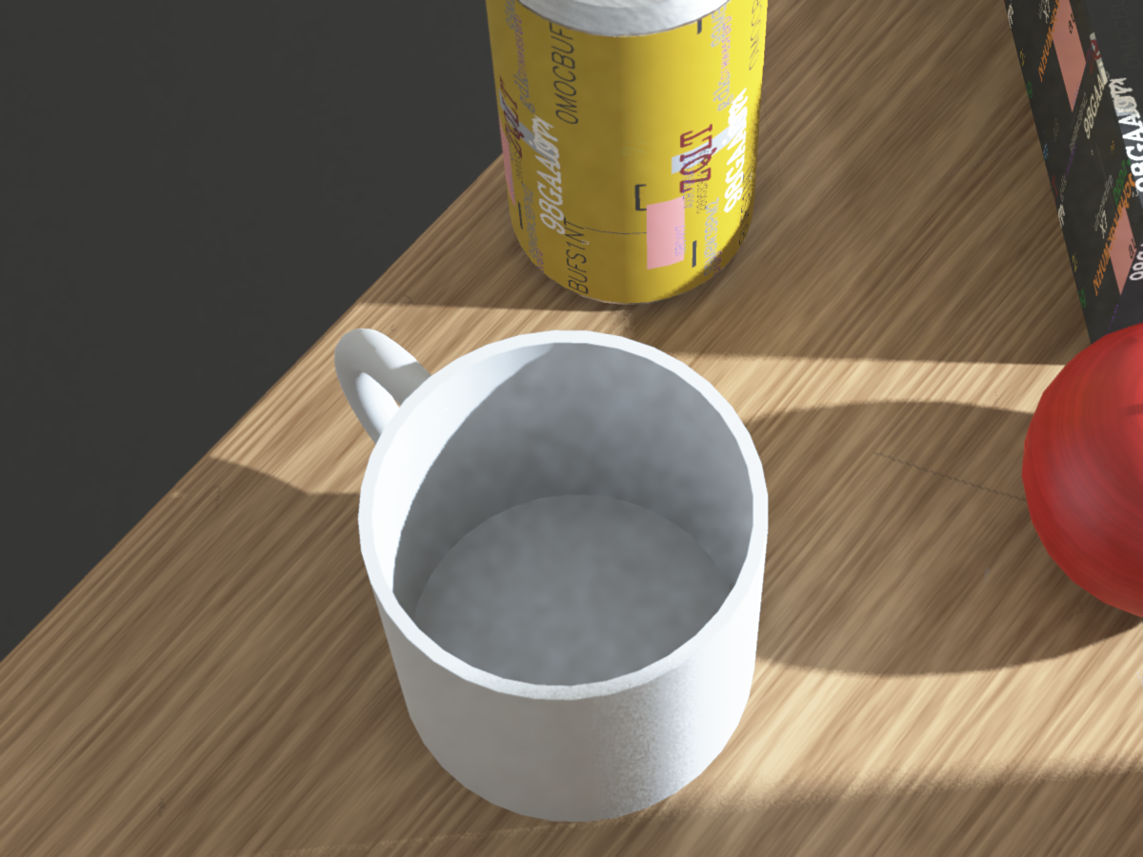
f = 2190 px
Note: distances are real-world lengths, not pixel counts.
d(pixel (710, 19), pixel (227, 133)): 101.0 cm
distance from camera to the mug @ (561, 563): 54.4 cm
camera-to-pixel (426, 360) distance: 57.7 cm
pixel (417, 473) camera range: 50.0 cm
sensor-to-pixel (710, 19) distance: 48.2 cm
